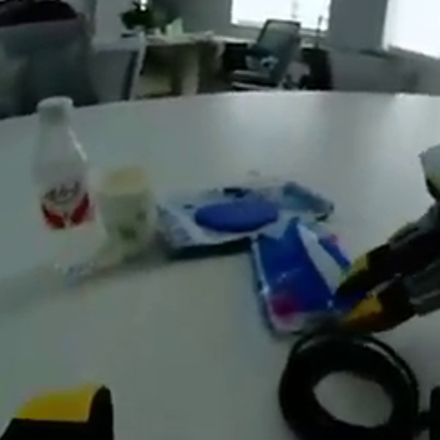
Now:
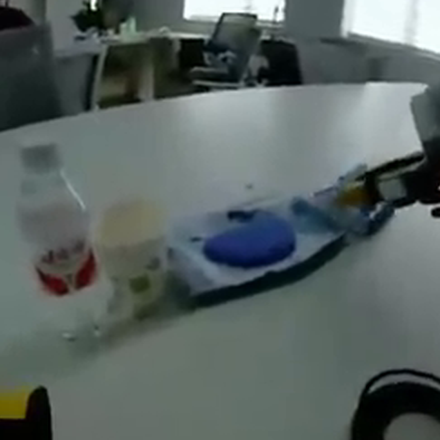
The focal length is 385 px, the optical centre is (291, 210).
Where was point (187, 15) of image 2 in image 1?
[234, 20]
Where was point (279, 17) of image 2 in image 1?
[323, 26]
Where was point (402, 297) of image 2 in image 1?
hidden
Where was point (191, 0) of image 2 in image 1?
[238, 6]
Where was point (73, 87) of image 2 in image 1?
[113, 79]
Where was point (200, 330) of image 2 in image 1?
[174, 278]
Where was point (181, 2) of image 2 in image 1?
[229, 7]
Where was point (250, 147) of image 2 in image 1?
[263, 139]
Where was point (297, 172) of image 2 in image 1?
[301, 164]
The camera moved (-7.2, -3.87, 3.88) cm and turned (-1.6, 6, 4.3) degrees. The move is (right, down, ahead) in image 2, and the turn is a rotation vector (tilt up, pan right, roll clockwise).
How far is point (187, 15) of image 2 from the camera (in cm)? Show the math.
Same point in image 1: (234, 20)
Lens distortion: too large to triangulate
Estimated depth ~ 420.4 cm
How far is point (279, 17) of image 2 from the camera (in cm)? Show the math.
Same point in image 1: (323, 26)
Lens distortion: too large to triangulate
Estimated depth ~ 325.8 cm
